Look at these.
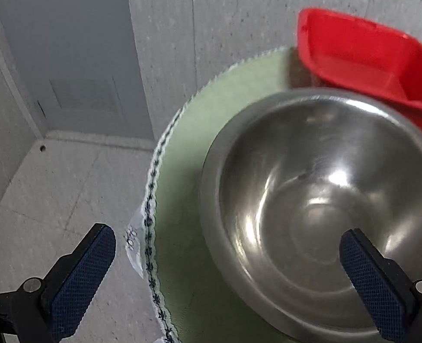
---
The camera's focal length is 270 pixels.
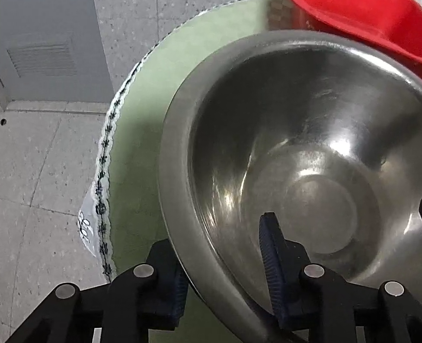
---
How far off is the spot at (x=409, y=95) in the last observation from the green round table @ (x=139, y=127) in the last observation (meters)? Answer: 0.24 meters.
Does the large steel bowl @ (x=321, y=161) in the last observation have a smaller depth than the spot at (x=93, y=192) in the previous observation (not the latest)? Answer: Yep.
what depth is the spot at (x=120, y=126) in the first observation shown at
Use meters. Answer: 1.57 meters.
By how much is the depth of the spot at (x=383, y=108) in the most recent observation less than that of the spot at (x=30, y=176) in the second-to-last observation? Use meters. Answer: 1.31 meters.
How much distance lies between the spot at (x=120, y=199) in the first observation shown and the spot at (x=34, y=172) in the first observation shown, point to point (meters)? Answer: 0.69 meters.
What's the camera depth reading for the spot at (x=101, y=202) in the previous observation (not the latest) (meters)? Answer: 1.41 meters.
